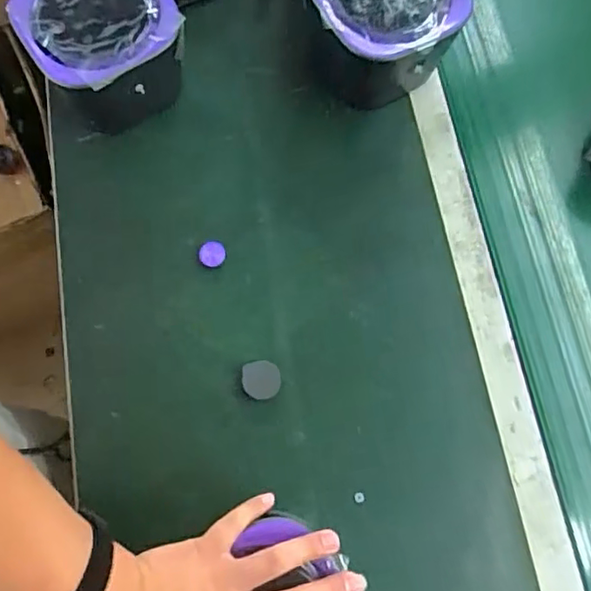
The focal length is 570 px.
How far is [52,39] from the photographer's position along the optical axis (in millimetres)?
516

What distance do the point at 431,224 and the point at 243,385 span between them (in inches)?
10.09

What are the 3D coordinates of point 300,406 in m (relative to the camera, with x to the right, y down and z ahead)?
(0.005, 0.107, 0.549)

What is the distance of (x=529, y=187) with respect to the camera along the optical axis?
638 mm

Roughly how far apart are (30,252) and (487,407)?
2.349 ft

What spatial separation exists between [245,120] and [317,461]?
0.37 m

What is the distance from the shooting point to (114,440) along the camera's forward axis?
0.53 meters

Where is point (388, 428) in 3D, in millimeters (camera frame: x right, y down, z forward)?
(88, 127, 552)

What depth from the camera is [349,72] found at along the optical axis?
1.925 ft

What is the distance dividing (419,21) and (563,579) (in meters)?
0.53

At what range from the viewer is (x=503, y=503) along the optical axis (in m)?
0.55

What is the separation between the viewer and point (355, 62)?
1.860 feet

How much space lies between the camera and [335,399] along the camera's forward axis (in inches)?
21.78

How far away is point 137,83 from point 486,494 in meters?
0.51

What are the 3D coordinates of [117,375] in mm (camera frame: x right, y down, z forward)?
(-171, 77, 545)

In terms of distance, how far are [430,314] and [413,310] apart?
0.02 m

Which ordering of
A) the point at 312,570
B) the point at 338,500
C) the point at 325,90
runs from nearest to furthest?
the point at 312,570
the point at 338,500
the point at 325,90

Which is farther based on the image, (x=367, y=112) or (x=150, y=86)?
(x=367, y=112)

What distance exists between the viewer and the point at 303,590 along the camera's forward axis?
1.299 feet

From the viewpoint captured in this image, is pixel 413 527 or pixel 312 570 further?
pixel 413 527

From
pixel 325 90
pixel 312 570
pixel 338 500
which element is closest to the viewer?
pixel 312 570

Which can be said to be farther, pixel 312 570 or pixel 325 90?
pixel 325 90

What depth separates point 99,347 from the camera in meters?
0.55
